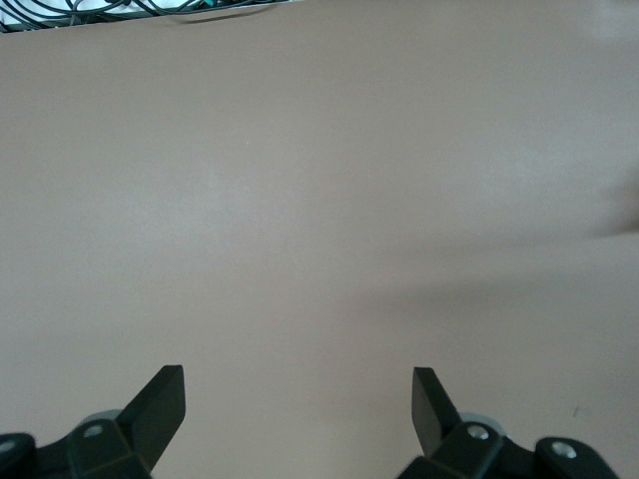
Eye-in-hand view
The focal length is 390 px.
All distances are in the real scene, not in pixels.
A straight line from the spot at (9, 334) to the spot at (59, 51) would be 18 inches long.
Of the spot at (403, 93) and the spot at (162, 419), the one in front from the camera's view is the spot at (162, 419).
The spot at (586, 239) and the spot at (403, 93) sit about 14 inches from each other.
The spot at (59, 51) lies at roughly 24 inches from the camera.
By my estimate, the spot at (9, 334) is 25 inches from the camera.
